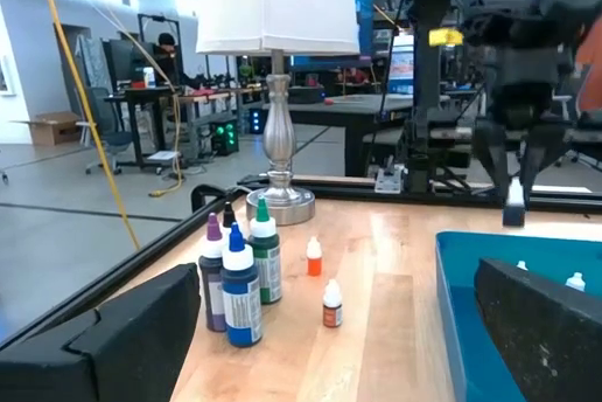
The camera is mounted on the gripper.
Quick one: the lamp relative to the gripper fingertips, in cm, axes x right, y down, z forward?
(-3.8, -24.5, 36.4)
Relative to the point where the closed fingertips meet, find the position of the small bottle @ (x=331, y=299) along the camera axes x right, y down, z forward. Give the answer in cm.
(2.3, 7.8, 27.3)
